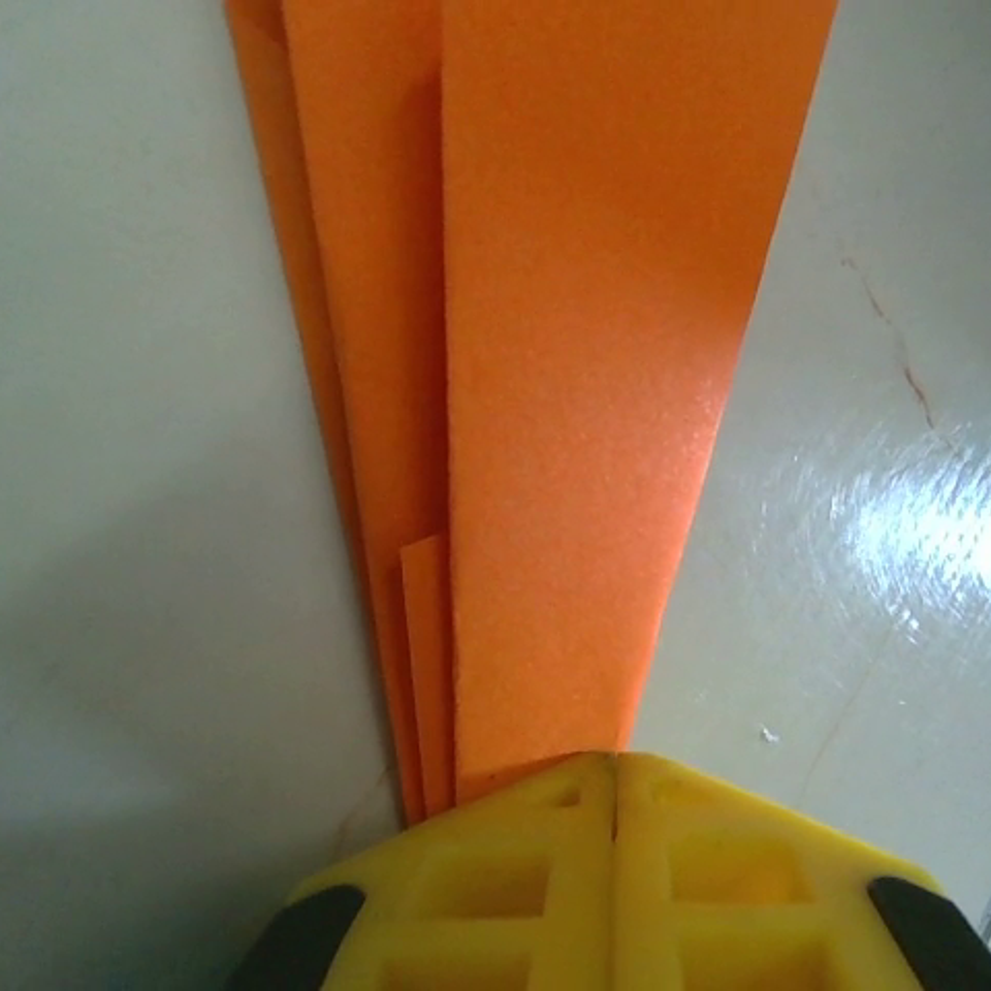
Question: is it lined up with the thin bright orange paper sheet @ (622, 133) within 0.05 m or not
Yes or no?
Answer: no

